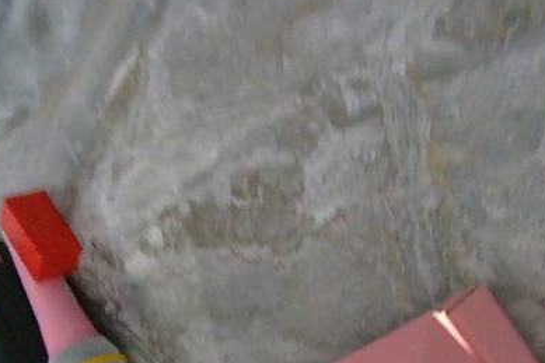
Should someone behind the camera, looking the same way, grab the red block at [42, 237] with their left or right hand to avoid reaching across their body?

left

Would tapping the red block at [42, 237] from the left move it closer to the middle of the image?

yes

